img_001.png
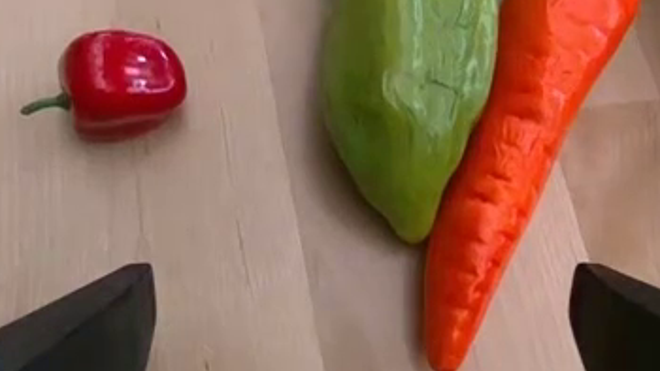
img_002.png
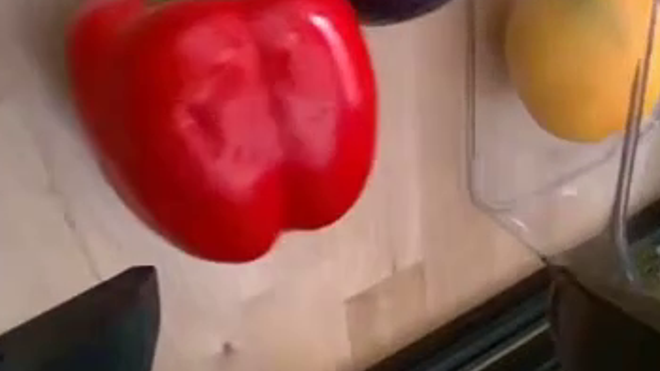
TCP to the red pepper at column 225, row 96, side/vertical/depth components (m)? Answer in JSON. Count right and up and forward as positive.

{"right_m": -0.028, "up_m": 0.029, "forward_m": 0.039}

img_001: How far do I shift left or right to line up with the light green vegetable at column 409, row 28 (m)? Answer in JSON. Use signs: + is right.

{"right_m": 0.018}

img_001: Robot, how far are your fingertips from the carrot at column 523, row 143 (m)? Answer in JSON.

{"estimate_m": 0.092}

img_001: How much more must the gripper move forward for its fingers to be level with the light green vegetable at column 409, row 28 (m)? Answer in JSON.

{"estimate_m": 0.075}

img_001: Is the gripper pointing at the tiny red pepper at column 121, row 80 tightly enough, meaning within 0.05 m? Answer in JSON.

{"estimate": false}

